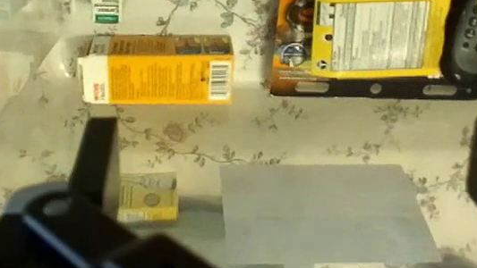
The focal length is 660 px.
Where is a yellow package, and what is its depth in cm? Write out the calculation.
Pixel: (379, 23)
Edge pixels: (313, 33), (444, 30)
Size in pixels = √((444 - 313)² + (33 - 30)²) = 131 px
True size ≈ 11.6 cm
Depth = focal length × true size / size in pixels = 660 × 11.6 / 131 = 58.4 cm
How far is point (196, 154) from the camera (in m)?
0.67
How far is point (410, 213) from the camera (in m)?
0.49
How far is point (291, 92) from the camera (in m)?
0.61
